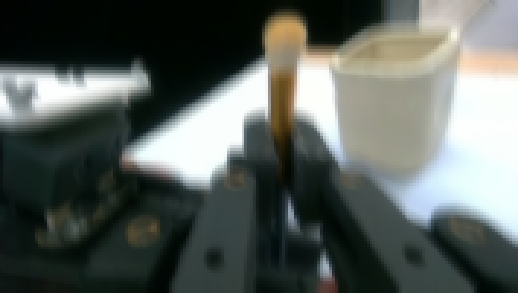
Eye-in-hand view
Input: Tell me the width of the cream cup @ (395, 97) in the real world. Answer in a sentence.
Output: I'd say 9.6cm.
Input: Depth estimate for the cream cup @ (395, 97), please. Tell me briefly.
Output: Somewhere near 19.3cm.
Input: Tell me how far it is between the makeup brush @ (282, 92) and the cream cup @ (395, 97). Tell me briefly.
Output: Just about 13.2cm.
